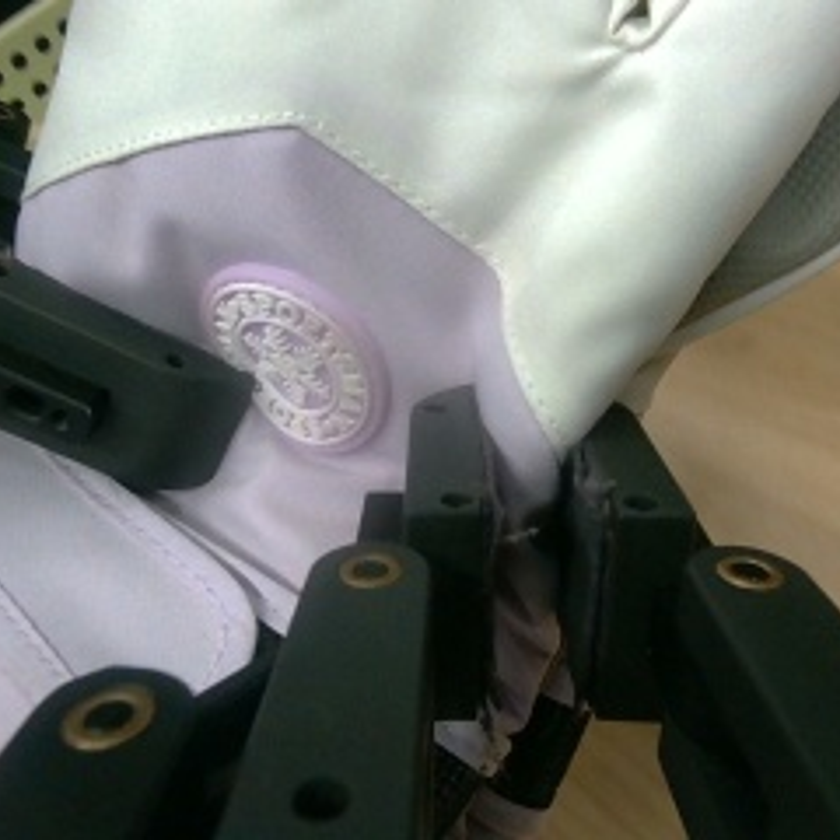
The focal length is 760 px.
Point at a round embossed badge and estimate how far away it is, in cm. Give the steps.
Location: (285, 334)
Edge pixels: (217, 276), (370, 429)
Apparent size = √((370 − 217)² + (429 − 276)²) = 216 px
True size ≈ 2.8 cm
Distance from the camera = focal length × true size / apparent size = 760 × 2.8 / 216 = 9.9 cm
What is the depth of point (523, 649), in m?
0.100
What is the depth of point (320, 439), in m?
0.104
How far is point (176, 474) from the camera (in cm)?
10.0
